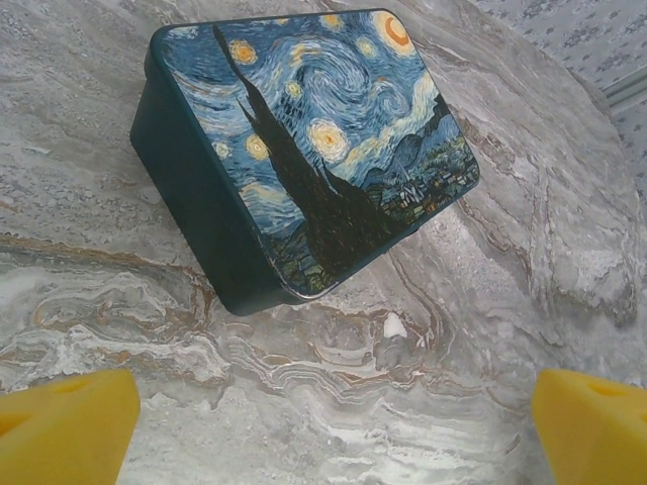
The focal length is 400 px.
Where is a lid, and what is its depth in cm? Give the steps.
Location: (319, 110)
Edge pixels: (269, 19), (391, 245)
Size in the image = sqrt((391 - 269)^2 + (245 - 19)^2) = 257 px
Actual size: about 12.6 cm
Distance from the camera = focal length * actual size / size in the image = 400 * 12.6 / 257 = 19.6 cm
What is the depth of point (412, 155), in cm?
22.7
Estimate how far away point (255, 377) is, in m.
0.217
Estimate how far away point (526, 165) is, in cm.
46.3
